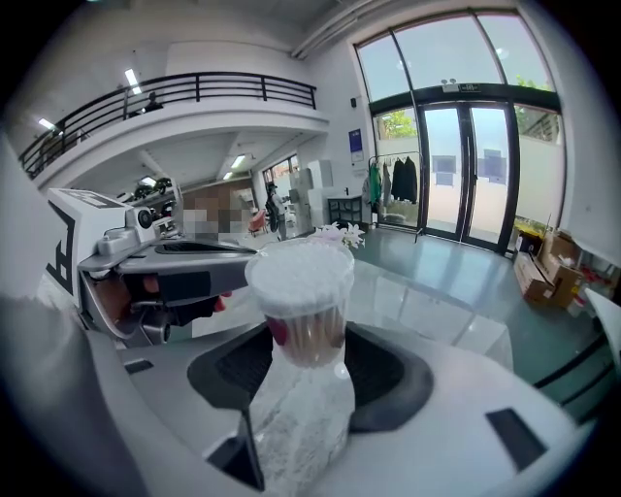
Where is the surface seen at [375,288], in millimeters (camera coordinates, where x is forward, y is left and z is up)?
(449, -212, -118)

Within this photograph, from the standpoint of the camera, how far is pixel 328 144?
2968 millimetres

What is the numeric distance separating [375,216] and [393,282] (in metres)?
2.91

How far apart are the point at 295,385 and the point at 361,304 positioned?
0.890 ft

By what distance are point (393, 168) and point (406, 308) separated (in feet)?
8.78

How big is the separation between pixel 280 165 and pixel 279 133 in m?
1.98

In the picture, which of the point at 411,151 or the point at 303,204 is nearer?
the point at 411,151

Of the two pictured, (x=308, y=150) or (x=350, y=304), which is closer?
(x=350, y=304)

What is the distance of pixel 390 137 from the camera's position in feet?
7.10

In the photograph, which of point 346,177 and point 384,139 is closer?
point 384,139

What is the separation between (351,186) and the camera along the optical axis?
3004 mm

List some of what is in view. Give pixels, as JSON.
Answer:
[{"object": "lid", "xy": [299, 264]}, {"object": "cotton swab container", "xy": [301, 309]}]

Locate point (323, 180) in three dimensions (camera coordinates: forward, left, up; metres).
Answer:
(3.243, -0.319, 1.716)

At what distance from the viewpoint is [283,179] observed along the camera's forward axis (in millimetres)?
5050

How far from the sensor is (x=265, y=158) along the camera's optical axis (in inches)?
192.45

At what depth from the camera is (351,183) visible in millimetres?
2964

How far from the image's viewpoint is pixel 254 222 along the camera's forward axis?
466.9 cm

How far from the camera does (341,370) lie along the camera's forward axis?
0.801ft
